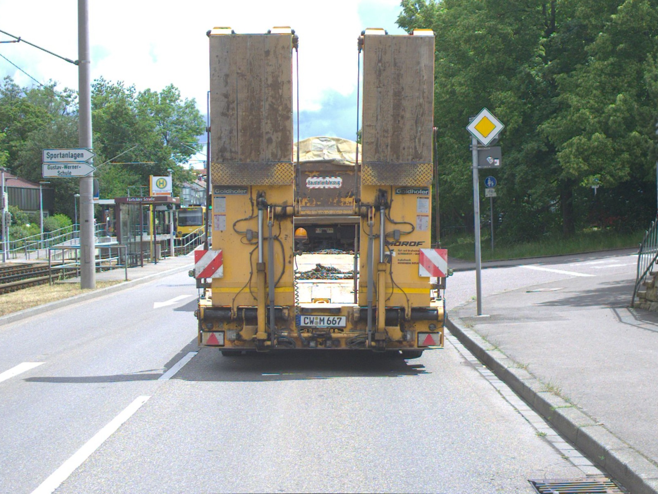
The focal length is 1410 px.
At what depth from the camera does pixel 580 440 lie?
9975mm

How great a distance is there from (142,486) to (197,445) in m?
1.40

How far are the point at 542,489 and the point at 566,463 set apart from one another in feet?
2.83

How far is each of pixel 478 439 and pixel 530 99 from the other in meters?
38.7

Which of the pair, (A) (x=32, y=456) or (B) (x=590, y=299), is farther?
(B) (x=590, y=299)

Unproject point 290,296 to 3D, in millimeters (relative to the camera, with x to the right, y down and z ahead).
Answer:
(-383, 486, 13947)

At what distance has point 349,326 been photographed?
14247mm

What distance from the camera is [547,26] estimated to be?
162ft

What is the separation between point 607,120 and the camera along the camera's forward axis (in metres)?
42.5

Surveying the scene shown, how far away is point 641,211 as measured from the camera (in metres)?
47.7

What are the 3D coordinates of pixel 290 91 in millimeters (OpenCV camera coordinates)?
(-368, -1499, 13661)

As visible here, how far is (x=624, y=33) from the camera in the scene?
1756 inches

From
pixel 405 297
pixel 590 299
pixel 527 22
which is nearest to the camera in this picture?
pixel 405 297

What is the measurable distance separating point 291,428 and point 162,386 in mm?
3049

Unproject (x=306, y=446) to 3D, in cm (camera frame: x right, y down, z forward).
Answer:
(-16, 139, 988)

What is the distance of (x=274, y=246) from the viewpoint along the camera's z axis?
13.9m

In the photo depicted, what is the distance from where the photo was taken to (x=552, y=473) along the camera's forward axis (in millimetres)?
8844

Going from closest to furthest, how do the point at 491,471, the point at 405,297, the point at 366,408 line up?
the point at 491,471 < the point at 366,408 < the point at 405,297

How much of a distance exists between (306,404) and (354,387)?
4.73ft

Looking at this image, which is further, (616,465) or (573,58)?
(573,58)

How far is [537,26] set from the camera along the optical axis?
49.8 meters

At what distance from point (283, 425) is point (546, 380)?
10.1 feet

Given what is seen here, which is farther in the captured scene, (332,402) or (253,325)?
(253,325)
